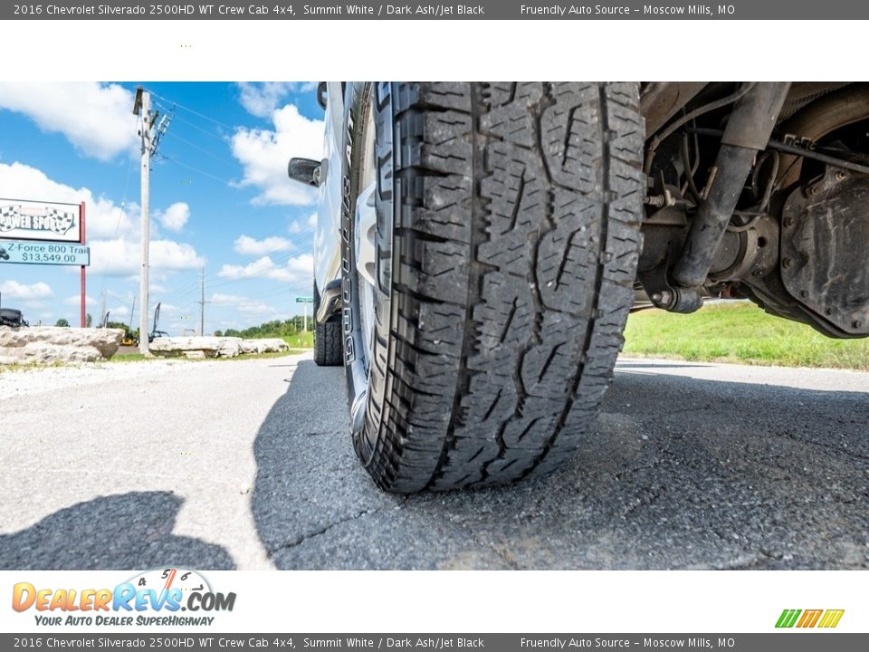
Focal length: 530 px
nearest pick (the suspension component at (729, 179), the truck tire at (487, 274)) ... the truck tire
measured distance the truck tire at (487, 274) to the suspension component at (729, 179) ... 18.6 inches
